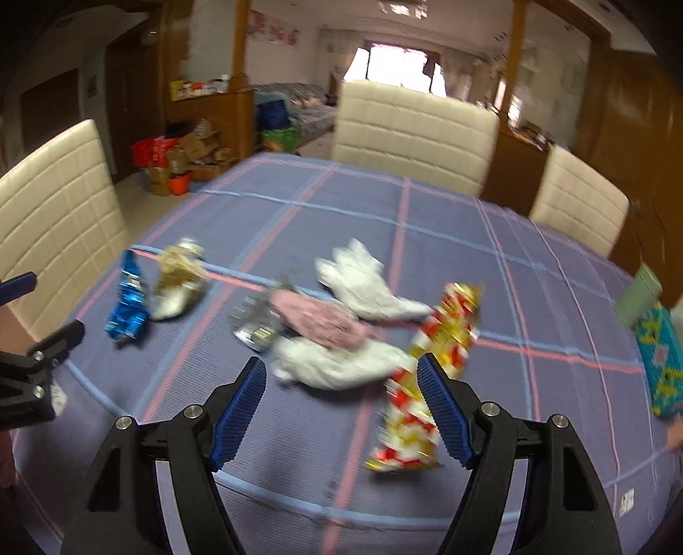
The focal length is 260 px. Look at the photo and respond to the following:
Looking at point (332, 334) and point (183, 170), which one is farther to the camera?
point (183, 170)

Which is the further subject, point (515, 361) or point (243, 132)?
point (243, 132)

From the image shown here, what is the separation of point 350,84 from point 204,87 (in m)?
2.135

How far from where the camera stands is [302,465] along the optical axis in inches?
5.42

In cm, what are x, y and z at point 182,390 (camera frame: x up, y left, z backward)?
(-7.4, 11.7, -15.9)

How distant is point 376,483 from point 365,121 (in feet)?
2.199

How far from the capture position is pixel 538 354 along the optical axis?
0.214m

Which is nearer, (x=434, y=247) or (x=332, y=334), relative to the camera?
(x=332, y=334)

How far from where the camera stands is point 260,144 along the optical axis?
87.18 inches

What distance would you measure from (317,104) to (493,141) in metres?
4.753

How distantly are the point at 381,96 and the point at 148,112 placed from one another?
2.622m

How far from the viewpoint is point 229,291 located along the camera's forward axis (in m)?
0.232

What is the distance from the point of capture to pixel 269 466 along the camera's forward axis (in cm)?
13.4

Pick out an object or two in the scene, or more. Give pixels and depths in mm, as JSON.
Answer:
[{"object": "white tissue", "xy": [341, 366], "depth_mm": 158}, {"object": "small silvery pill sheet", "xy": [256, 327], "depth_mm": 200}, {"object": "wrinkly pink wad", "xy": [320, 317], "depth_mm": 170}]

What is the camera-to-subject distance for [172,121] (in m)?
1.710

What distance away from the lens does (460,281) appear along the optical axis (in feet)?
0.918

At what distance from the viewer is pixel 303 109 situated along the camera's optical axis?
3461 millimetres

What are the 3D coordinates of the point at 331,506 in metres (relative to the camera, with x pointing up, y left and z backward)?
(-0.132, 0.006, -0.120)
